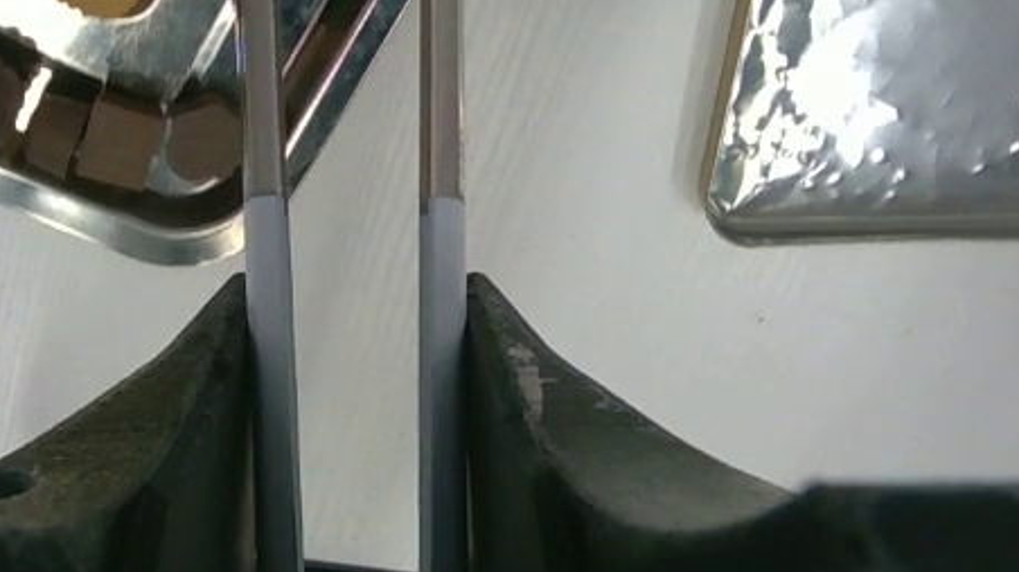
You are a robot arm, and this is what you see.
Prompt: What distance separates the dark chunk at (208, 133) from the camera? No need to be exact.
Response: The depth is 0.28 m.

Prompt: For my lab report, what is the width of the dark chocolate at (122, 138)? No need to be exact.
Response: Somewhere near 0.02 m.

